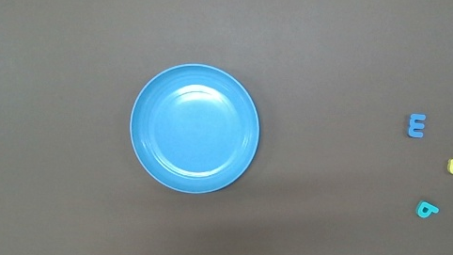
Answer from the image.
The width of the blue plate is 197 mm.
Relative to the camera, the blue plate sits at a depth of 572 mm.
